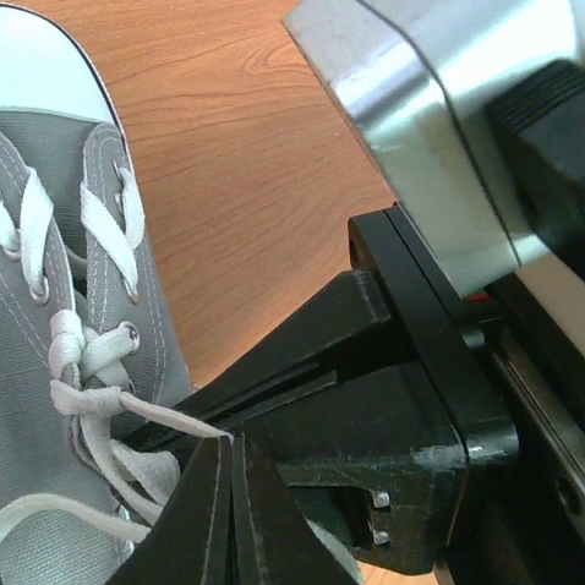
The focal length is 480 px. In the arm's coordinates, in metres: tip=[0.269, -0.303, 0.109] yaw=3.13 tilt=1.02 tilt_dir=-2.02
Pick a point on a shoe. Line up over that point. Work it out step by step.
Shoe: at (4, 214)
Where the gripper would land: (120, 485)
Gap right in the picture ≈ -0.047 m
Gap up in the picture ≈ 0.074 m
Picture right, in the arm's axes = (cos(yaw), sin(yaw)) = (cos(3.13), sin(3.13)) = (-1.000, 0.012)
Picture up, in the arm's axes = (-sin(yaw), cos(yaw)) = (-0.012, -1.000)
Move = gap right * picture right + gap up * picture up = -0.047 * (-1.000, 0.012) + 0.074 * (-0.012, -1.000) = (0.046, -0.075) m
New position = tip + move = (0.269, -0.303) + (0.046, -0.075) = (0.315, -0.378) m
Distance to move = sqrt(0.046^2 + (-0.075)^2) = 0.088 m
Lined up before the move (within 0.02 m)? 0.088 >= 0.02, so no
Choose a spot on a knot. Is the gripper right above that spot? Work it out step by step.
Knot: at (99, 400)
Where the gripper would land: (120, 485)
Gap right in the picture ≈ -0.018 m
Gap up in the picture ≈ 0.017 m
Picture right, in the arm's axes = (cos(yaw), sin(yaw)) = (cos(3.13), sin(3.13)) = (-1.000, 0.012)
Picture up, in the arm's axes = (-sin(yaw), cos(yaw)) = (-0.012, -1.000)
Move = gap right * picture right + gap up * picture up = -0.018 * (-1.000, 0.012) + 0.017 * (-0.012, -1.000) = (0.018, -0.017) m
New position = tip + move = (0.269, -0.303) + (0.018, -0.017) = (0.287, -0.320) m
Distance to move = sqrt(0.018^2 + (-0.017)^2) = 0.025 m
Lined up (within 0.02 m)? 0.025 >= 0.02, so no
